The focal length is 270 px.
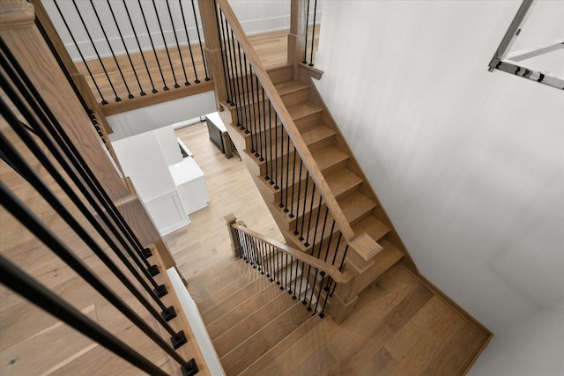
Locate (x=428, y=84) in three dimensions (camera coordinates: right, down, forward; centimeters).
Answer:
(115, -81, 209)

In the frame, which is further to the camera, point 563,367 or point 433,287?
point 433,287

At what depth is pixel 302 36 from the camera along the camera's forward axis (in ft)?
9.40

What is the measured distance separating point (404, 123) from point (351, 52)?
0.90 meters

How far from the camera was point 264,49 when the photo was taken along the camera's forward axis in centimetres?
369

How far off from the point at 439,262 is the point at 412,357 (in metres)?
0.86

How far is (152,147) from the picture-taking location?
3.83m

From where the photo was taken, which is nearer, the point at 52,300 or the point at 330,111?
the point at 52,300

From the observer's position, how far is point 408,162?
8.06ft

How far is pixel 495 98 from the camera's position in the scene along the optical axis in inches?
68.6

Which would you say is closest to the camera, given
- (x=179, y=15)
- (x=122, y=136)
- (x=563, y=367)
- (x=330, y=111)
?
(x=563, y=367)

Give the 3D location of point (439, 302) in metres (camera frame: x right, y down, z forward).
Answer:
(1.51, 1.10, 2.56)

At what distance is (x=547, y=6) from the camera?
1.41 m

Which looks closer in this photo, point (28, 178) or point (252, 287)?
point (28, 178)

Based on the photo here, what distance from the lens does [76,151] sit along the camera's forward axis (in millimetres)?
1071

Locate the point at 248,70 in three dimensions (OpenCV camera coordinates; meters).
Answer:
(-0.36, -1.29, 2.94)

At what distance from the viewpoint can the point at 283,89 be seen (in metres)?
3.10

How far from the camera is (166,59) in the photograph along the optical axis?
10.9 feet

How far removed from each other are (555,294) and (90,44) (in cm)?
523

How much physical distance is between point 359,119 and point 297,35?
1.10 meters

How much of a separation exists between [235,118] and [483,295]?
2.70 m

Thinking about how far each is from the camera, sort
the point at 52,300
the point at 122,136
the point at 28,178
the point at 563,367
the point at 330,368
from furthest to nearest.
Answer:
the point at 122,136 > the point at 330,368 > the point at 563,367 > the point at 28,178 > the point at 52,300

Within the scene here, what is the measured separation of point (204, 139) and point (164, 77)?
5223 mm
